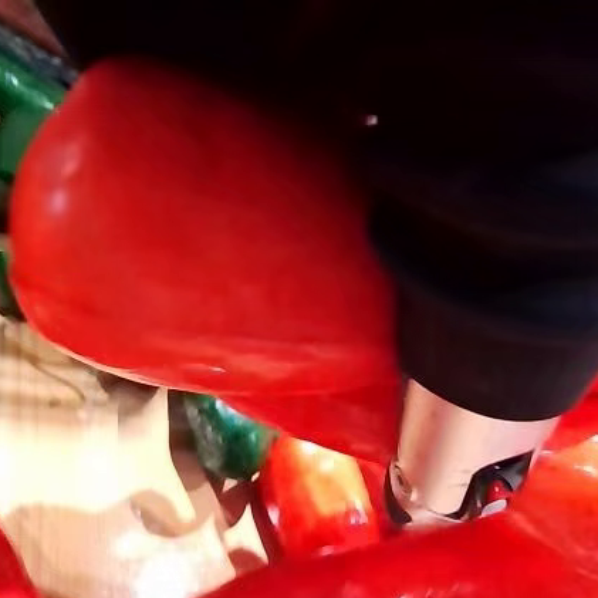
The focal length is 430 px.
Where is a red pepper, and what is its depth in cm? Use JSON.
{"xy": [189, 242], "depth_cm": 6.8}
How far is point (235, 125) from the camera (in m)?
0.065
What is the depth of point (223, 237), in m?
0.069
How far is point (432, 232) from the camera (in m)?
0.061
